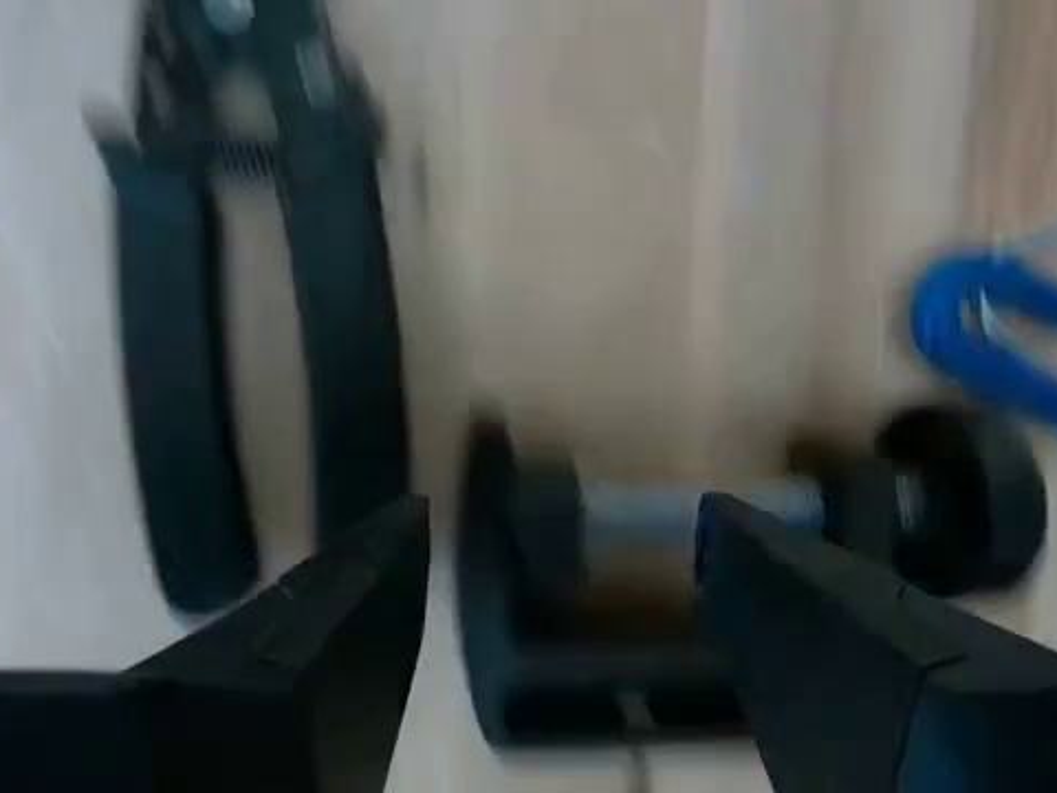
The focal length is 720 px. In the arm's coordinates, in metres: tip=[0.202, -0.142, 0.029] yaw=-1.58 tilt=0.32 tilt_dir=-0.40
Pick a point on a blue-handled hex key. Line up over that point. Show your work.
Blue-handled hex key: pixel (1042, 390)
Where the gripper would land: (556, 507)
Error right in the picture ≈ 0.112 m
Error up in the picture ≈ 0.019 m
Picture right, in the arm's axes = (cos(yaw), sin(yaw)) = (cos(-1.58), sin(-1.58)) = (-0.009, -1.000)
Picture up, in the arm's axes = (-sin(yaw), cos(yaw)) = (1.000, -0.009)
Move = error right × picture right + error up × picture up = 0.112 × (-0.009, -1.000) + 0.019 × (1.000, -0.009) = (0.018, -0.112) m
New position = tip + move = (0.202, -0.142) + (0.018, -0.112) = (0.220, -0.254) m
Length of the move = √(0.018² + (-0.112)²) = 0.113 m
Lined up to begin with (within 0.02 m)? 0.113 ≥ 0.02, so no
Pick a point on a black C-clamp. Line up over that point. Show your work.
Black C-clamp: pixel (551, 525)
Where the gripper would land: (556, 507)
Error right in the picture ≈ -0.001 m
Error up in the picture ≈ -0.003 m
Picture right, in the arm's axes = (cos(yaw), sin(yaw)) = (cos(-1.58), sin(-1.58)) = (-0.009, -1.000)
Picture up, in the arm's axes = (-sin(yaw), cos(yaw)) = (1.000, -0.009)
Move = error right × picture right + error up × picture up = -0.001 × (-0.009, -1.000) + (-0.003) × (1.000, -0.009) = (-0.003, 0.001) m
New position = tip + move = (0.202, -0.142) + (-0.003, 0.001) = (0.199, -0.141) m
Length of the move = √((-0.003)² + 0.001²) = 0.003 m
Lined up to begin with (within 0.02 m)? 0.003 < 0.02, so yes
